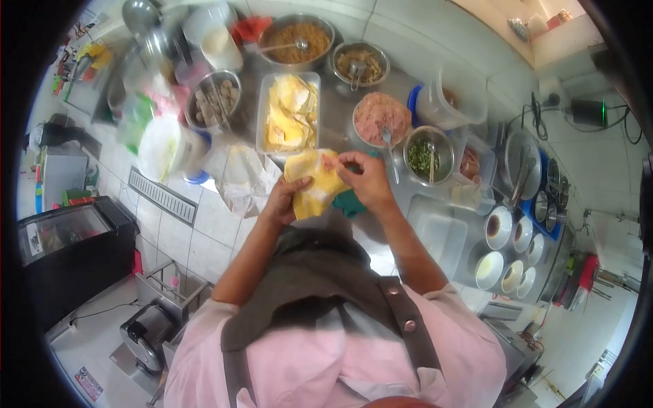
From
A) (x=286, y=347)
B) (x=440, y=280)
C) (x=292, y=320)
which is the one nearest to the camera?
(x=286, y=347)

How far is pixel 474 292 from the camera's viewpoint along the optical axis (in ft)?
5.248

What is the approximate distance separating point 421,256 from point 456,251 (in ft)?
1.177

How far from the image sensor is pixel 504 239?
61.6 cm

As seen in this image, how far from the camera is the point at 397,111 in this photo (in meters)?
0.470

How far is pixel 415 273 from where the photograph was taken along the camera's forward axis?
0.375m

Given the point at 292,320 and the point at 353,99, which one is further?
the point at 353,99

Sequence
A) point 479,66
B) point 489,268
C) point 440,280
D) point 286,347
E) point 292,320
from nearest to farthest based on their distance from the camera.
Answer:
1. point 286,347
2. point 292,320
3. point 440,280
4. point 479,66
5. point 489,268

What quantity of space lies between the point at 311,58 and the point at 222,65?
0.875 feet

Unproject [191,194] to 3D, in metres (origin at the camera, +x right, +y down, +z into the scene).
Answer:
(-1.262, -0.099, 1.471)

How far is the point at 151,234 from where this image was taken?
58.56 inches

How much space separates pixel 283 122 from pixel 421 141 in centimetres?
41.8

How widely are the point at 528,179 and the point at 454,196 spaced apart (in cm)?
28.4

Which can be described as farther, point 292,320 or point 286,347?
point 292,320

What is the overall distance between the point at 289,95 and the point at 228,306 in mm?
543

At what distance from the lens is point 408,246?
1.221ft

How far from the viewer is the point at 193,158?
454 mm

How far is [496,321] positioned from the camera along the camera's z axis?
1.817 metres

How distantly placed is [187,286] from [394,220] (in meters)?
2.233

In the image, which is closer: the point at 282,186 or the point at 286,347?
the point at 286,347

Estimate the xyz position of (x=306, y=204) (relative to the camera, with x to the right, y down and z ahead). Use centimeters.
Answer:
(-6.5, -0.3, 42.6)

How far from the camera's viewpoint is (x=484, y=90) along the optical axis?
17.46 inches

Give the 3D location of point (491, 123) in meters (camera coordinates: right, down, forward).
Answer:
(0.545, -0.296, 0.554)
